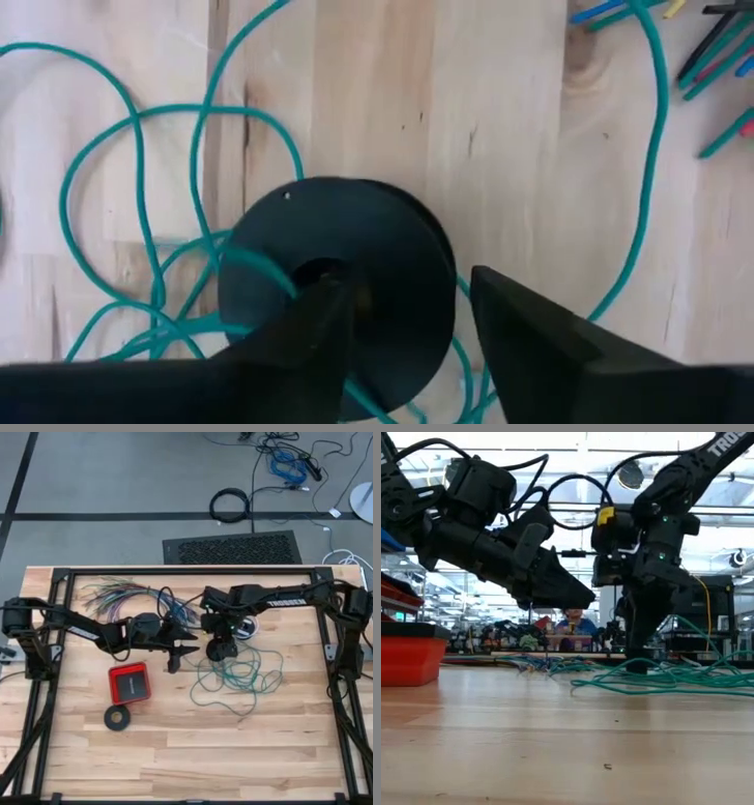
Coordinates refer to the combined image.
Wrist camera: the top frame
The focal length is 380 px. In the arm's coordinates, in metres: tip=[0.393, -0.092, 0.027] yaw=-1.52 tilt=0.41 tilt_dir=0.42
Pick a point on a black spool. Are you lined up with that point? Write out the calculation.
Black spool: pixel (389, 252)
Spot straight below the gripper: (416, 278)
Offset right in the picture ≈ -0.007 m
Offset up in the picture ≈ 0.008 m
Picture right, in the arm's axes = (cos(yaw), sin(yaw)) = (cos(-1.52), sin(-1.52)) = (0.051, -0.999)
Picture up, in the arm's axes = (-sin(yaw), cos(yaw)) = (0.999, 0.051)
Move = offset right · picture right + offset up · picture up = -0.007 · (0.051, -0.999) + 0.008 · (0.999, 0.051) = (0.008, 0.007) m
New position = tip + move = (0.393, -0.092) + (0.008, 0.007) = (0.401, -0.085) m
Distance to move = √(0.008² + 0.007²) = 0.011 m
Lined up (within 0.02 m)? 0.011 < 0.02, so yes
